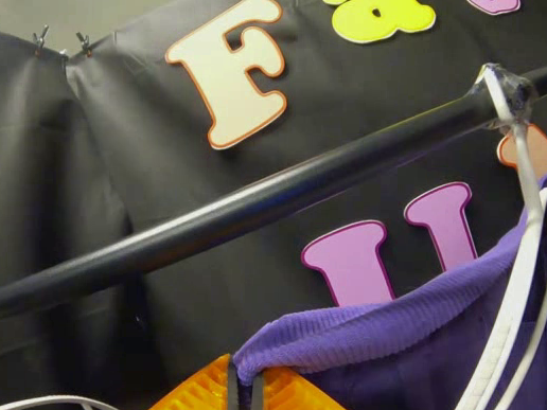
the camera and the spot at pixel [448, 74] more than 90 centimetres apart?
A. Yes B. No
B
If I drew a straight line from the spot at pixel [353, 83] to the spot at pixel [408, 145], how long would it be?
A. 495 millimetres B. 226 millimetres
A
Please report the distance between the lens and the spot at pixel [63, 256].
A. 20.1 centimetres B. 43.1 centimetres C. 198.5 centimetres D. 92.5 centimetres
B
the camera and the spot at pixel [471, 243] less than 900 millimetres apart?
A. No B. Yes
B
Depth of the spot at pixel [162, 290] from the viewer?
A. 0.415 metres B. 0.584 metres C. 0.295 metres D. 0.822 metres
B
